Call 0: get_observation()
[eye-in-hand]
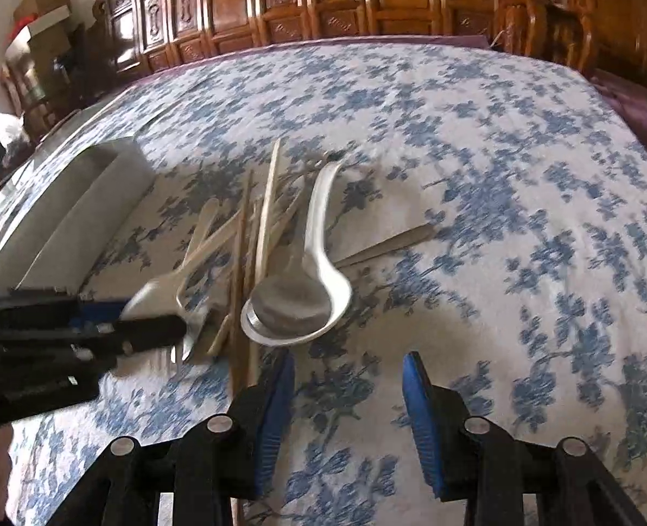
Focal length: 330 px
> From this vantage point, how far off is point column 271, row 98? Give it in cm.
40.0
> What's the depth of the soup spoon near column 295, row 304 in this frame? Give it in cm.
17.5
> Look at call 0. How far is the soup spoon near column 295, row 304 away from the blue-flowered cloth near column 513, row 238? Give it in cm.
14.4
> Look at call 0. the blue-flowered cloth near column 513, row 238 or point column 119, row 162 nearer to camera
blue-flowered cloth near column 513, row 238
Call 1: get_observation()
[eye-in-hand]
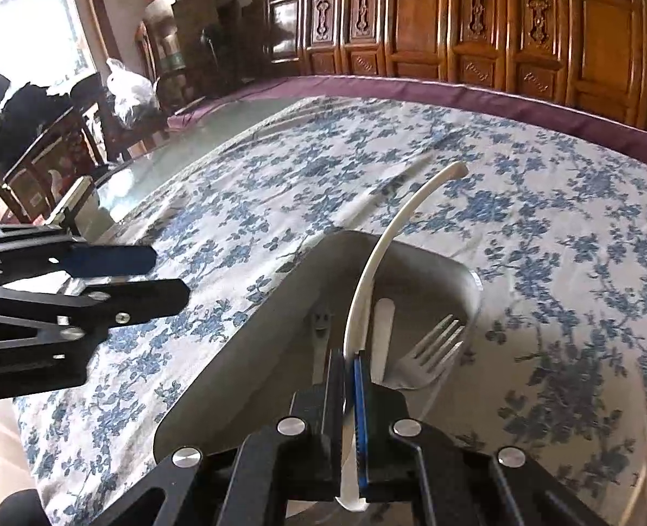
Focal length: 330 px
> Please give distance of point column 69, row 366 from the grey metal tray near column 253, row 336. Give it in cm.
13.7
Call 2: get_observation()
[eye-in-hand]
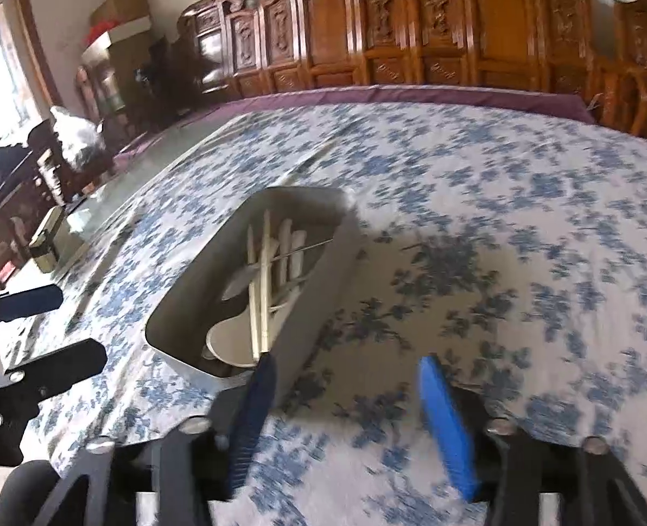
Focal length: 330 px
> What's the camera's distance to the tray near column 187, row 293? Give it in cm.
28.0
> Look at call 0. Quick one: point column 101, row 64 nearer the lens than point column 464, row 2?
No.
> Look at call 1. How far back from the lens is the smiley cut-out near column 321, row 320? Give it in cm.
25.5
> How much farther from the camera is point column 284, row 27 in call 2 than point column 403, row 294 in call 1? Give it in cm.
99.7
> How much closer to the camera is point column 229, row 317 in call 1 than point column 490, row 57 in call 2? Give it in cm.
65.2
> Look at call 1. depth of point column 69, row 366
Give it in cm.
7.9
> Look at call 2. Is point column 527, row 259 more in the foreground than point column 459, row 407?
No.
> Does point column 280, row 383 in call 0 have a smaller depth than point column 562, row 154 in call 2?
Yes.
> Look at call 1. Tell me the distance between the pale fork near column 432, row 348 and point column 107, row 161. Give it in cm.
155.6
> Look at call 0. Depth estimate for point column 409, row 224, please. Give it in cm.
21.4
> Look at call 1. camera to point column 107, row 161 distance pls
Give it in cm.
123.5
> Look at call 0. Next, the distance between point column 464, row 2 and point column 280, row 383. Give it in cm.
127.8
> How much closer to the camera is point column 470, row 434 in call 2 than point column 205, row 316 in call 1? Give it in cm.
21.7
